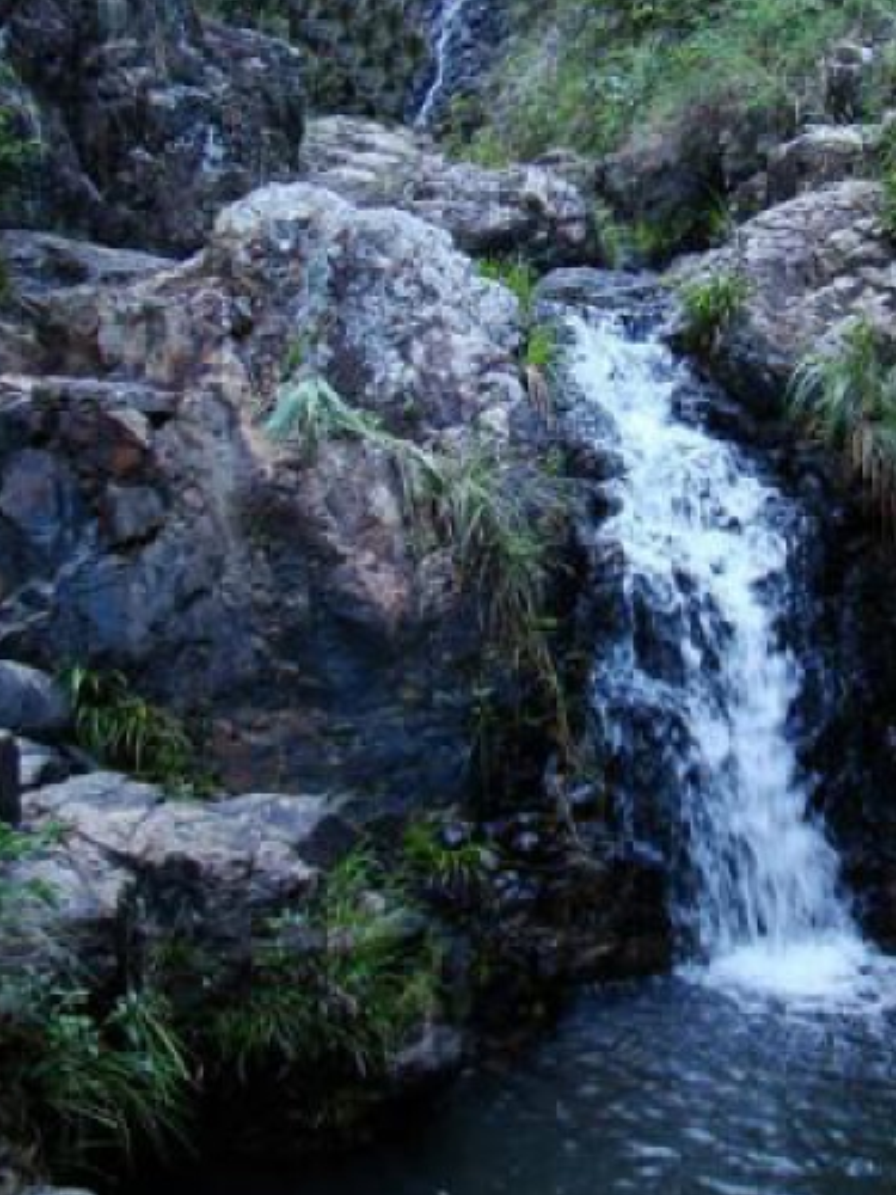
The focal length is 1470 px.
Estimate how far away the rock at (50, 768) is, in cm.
490.2
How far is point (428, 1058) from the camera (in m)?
4.711
